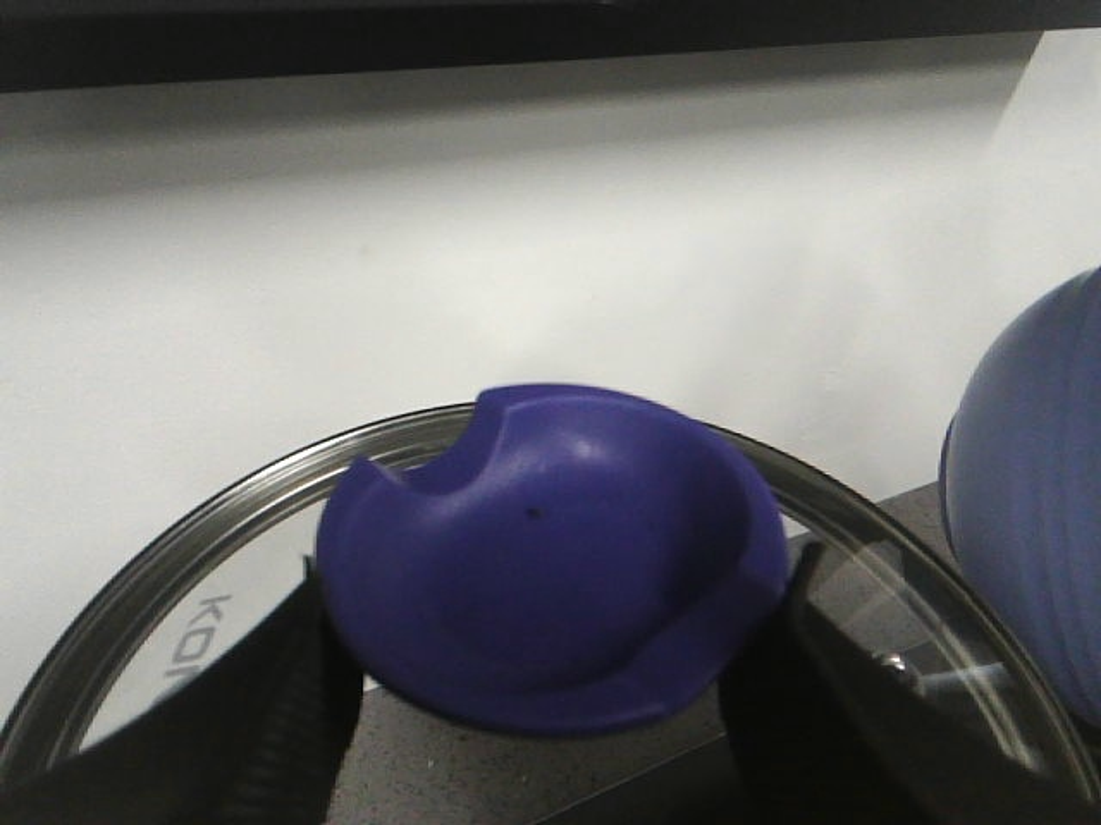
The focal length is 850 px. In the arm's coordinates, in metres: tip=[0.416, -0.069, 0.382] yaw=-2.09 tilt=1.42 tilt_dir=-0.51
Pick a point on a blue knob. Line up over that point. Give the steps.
Blue knob: pixel (559, 576)
Where the gripper would land: (548, 619)
Error right in the image ≈ 0.002 m
Error up in the image ≈ -0.006 m (measured parallel to the ground, though from here the point appears above the landing spot)
Image right, in the arm's axes = (cos(yaw), sin(yaw)) = (cos(-2.09), sin(-2.09)) = (-0.496, -0.868)
Image up, in the arm's axes = (-sin(yaw), cos(yaw)) = (0.868, -0.496)
Move = error right * image right + error up * image up = 0.002 * (-0.496, -0.868) + (-0.006) * (0.868, -0.496) = (-0.006, 0.001) m
New position = tip + move = (0.416, -0.069) + (-0.006, 0.001) = (0.410, -0.068) m
Distance to move = sqrt((-0.006)^2 + 0.001^2) = 0.006 m
Lined up already (within 0.02 m)? 0.006 < 0.02, so yes
